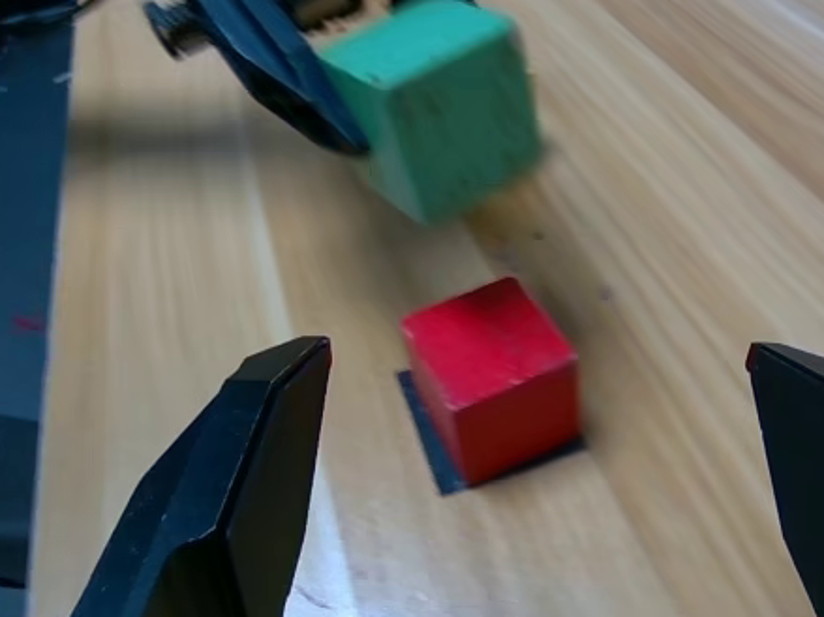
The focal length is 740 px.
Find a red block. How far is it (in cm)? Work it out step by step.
Position in the image: (492, 372)
Edges: (464, 293), (532, 462)
Span in pixels = sqrt((532 - 464)^2 + (462 - 293)^2) = 182 px
Real span ≈ 5.6 cm
Distance from the camera = focal length * real span / span in pixels = 740 * 5.6 / 182 = 22.8 cm
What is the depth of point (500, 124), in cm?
19.2
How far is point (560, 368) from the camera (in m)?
0.21
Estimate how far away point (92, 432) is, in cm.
25.8
